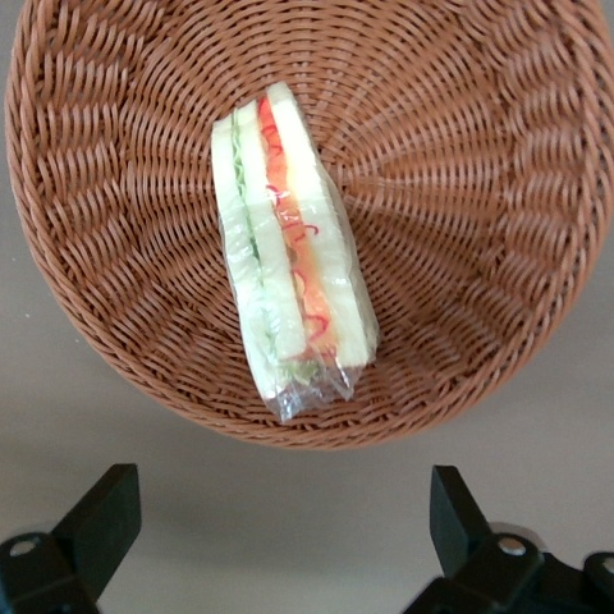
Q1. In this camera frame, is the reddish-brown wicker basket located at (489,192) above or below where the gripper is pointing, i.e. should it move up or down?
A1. up

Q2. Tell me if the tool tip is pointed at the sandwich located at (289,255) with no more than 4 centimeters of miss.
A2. No.

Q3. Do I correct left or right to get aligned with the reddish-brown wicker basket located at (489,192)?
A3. right

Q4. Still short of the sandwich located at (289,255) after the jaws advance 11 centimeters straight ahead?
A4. No.

